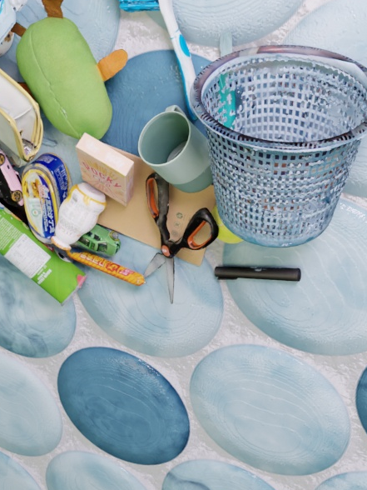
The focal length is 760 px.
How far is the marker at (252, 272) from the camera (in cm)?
115.7
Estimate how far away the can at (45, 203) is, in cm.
126.8
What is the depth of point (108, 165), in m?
1.12
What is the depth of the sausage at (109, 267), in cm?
128.5
